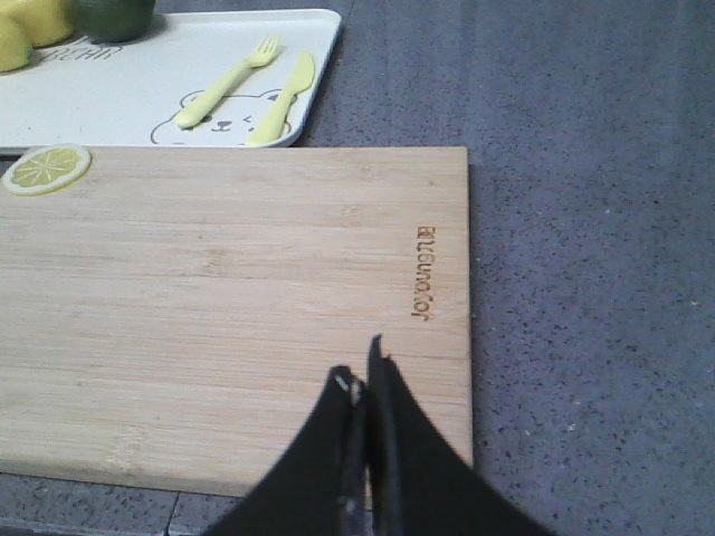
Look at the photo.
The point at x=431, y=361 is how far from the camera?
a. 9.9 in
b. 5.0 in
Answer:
a.
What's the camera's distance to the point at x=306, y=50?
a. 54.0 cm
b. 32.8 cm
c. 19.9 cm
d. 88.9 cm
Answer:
a.
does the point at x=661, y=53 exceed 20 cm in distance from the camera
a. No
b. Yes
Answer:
b.
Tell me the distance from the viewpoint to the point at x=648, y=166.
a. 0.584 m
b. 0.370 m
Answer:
b.
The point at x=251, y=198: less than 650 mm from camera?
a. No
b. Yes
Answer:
b.
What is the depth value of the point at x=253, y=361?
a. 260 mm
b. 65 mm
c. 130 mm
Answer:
a.
